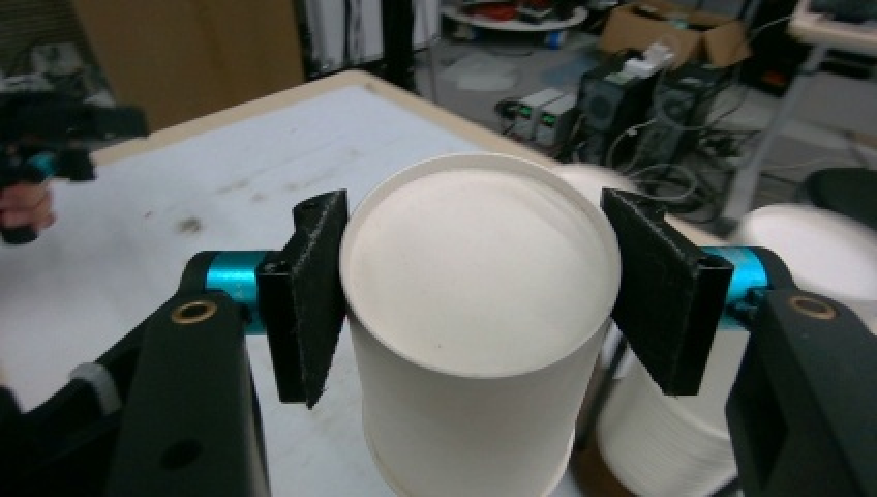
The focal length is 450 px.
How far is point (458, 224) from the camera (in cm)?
9.8
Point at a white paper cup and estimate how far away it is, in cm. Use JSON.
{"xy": [482, 272], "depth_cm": 9.1}
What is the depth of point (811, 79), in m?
1.438
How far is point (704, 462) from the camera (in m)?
0.227
